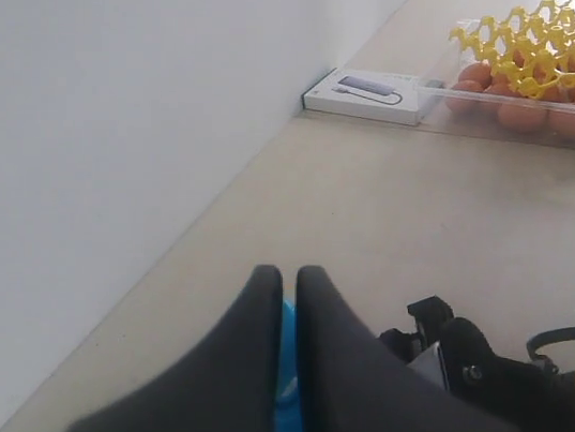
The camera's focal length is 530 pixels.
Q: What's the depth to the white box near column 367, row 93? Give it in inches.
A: 31
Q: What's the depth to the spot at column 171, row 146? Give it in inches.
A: 23
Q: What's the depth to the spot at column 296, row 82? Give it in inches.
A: 31
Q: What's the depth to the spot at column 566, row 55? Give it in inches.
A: 27
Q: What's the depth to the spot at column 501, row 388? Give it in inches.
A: 10
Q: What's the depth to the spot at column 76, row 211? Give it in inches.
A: 19
